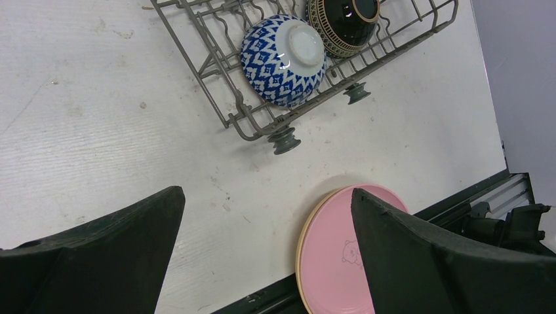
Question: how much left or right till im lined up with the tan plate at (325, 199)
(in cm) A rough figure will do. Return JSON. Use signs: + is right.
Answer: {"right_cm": 7}

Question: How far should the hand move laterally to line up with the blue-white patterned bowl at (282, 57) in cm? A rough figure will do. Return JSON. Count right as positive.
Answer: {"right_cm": 1}

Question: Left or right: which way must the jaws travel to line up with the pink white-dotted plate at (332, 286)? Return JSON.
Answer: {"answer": "right"}

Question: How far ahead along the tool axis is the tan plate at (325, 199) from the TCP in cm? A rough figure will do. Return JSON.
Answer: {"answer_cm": 11}

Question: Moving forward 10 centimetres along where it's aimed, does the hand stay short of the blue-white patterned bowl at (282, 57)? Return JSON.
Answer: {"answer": true}

